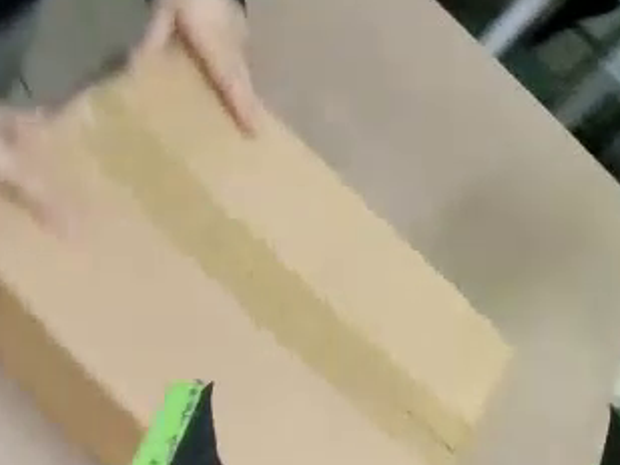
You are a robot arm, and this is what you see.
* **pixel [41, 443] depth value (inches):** 17.6
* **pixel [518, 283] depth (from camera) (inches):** 29.0
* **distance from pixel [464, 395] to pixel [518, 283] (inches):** 11.1
